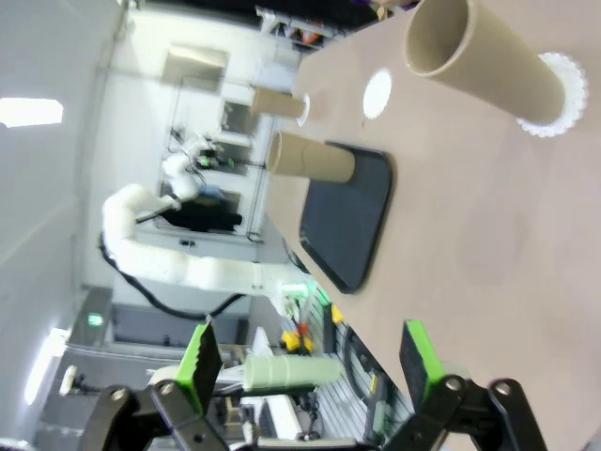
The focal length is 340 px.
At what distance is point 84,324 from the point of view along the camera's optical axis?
377.7 cm

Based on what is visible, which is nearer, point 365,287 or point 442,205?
point 442,205

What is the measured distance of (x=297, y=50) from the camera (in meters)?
4.02

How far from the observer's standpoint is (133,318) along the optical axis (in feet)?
14.90

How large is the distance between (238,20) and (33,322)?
422.5 centimetres

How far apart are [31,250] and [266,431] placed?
8.984 ft

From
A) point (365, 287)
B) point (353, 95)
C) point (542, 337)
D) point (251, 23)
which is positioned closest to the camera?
point (542, 337)

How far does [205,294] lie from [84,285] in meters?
1.80

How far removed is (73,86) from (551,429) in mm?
3932

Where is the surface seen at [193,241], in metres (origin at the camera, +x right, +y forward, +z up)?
(-1.468, 4.330, -0.089)

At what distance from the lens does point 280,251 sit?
12.393 ft

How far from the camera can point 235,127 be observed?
4110 millimetres

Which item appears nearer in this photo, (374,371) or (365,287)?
(365,287)

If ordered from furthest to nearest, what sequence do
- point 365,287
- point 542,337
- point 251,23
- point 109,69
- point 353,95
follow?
point 251,23 > point 109,69 > point 353,95 > point 365,287 > point 542,337

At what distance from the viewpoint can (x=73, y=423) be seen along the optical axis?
2357 millimetres

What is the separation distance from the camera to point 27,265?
7.736 ft

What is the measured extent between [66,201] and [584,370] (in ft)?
13.88

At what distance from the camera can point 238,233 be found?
14.713 ft

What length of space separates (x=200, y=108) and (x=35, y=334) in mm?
3225

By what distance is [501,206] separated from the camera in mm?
329

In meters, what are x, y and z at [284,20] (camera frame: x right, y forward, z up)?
(-0.197, 2.717, 1.974)

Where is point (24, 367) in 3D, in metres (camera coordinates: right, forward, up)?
(-2.619, 2.217, -1.247)
